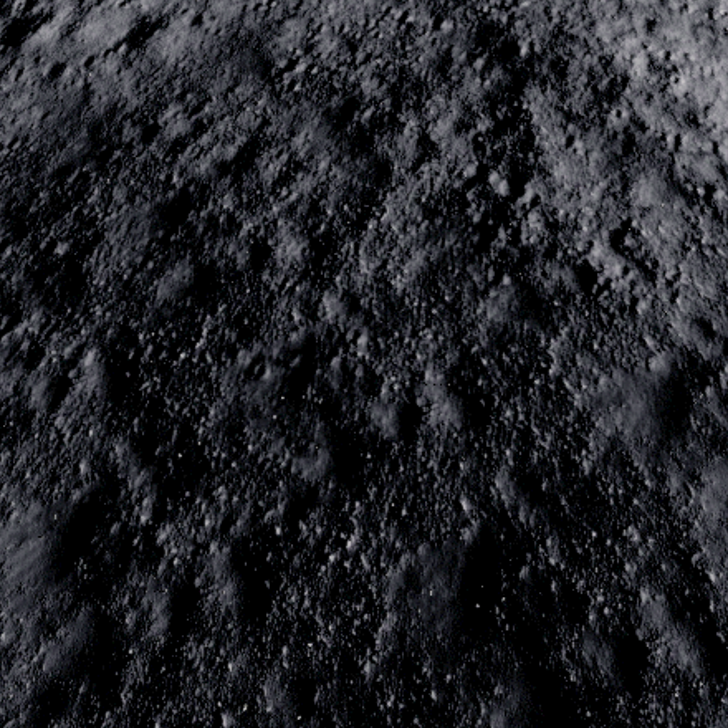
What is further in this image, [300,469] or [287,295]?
[287,295]

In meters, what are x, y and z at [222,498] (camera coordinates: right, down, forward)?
(-2.15, 2.01, 7.93)

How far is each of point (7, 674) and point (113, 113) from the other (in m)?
10.5

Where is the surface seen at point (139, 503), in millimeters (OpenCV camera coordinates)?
(-3408, 2100, 7922)

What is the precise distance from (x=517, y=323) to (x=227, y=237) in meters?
5.49

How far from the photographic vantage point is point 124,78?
37.7 ft

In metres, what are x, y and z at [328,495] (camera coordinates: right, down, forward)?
(-0.55, 1.94, 7.92)

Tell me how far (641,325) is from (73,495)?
951cm

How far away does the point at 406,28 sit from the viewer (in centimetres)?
1242

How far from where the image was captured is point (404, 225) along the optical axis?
9928 millimetres

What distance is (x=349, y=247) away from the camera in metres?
9.74

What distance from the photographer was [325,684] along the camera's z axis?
697 cm

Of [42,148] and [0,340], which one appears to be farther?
[42,148]

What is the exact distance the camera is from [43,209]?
10.1 meters

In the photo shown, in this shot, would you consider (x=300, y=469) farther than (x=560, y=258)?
No

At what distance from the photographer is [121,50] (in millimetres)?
11850

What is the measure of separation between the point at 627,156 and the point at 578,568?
8.10 meters

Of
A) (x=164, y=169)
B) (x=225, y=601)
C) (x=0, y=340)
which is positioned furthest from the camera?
(x=164, y=169)

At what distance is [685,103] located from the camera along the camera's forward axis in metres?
11.6

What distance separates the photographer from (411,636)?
717 centimetres

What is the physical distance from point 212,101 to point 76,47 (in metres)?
3.90

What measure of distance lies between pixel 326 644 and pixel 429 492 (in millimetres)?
2456

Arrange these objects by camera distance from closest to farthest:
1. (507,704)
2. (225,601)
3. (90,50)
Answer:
(507,704), (225,601), (90,50)
